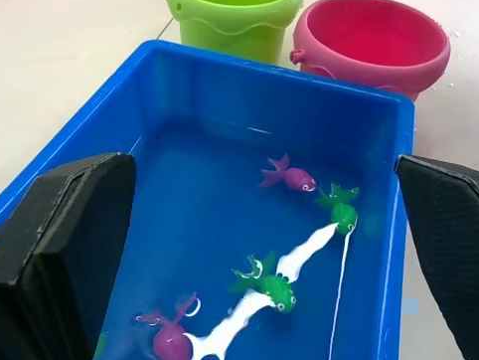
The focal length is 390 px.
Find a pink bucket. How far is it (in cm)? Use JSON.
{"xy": [364, 40], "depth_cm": 33.5}
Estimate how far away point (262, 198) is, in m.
0.276
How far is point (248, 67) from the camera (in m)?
0.271
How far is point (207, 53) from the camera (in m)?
0.279
